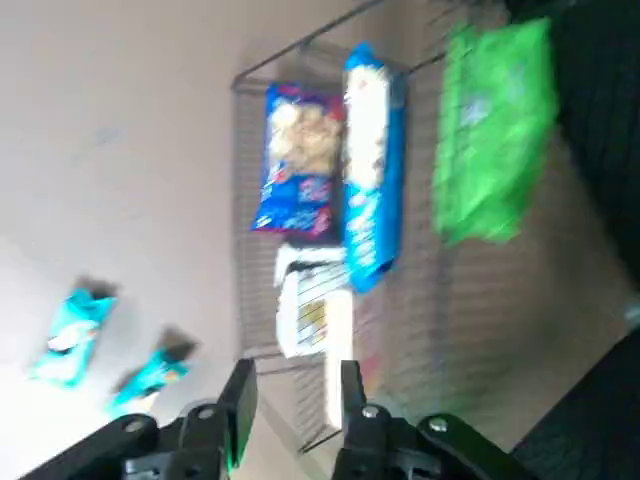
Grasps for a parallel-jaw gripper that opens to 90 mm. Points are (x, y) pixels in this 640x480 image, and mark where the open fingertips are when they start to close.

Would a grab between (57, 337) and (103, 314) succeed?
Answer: No

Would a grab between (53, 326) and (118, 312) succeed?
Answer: Yes

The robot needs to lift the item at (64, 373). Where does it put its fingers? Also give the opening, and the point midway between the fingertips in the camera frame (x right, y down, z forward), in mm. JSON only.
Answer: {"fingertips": [[53, 322], [106, 329]], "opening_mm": 64, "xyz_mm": [-322, 113, 514]}

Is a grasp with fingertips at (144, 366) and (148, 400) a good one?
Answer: No

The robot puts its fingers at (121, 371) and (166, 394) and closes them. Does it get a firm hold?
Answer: Yes

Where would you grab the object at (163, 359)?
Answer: [[130, 373], [161, 394]]

